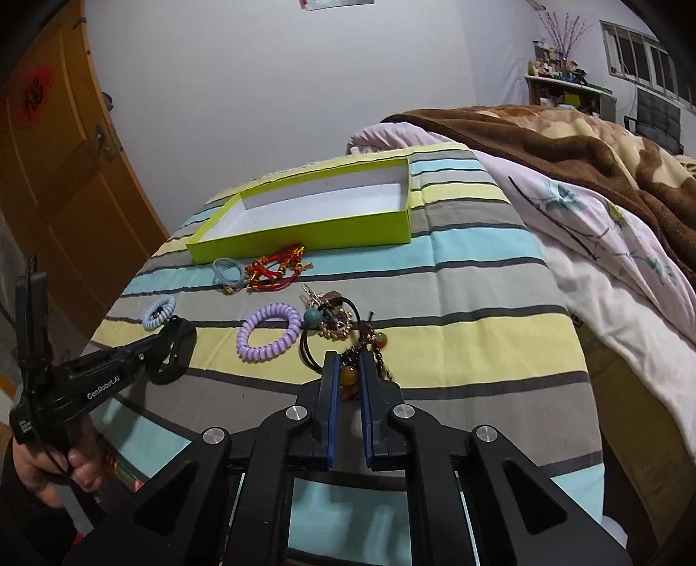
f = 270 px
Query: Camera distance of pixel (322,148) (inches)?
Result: 51.0in
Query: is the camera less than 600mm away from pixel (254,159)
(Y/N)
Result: N
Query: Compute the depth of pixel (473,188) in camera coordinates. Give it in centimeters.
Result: 27.7cm
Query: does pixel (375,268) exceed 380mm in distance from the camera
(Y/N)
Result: N
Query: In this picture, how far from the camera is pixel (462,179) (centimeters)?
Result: 29.9cm
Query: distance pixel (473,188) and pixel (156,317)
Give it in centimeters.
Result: 40.1cm
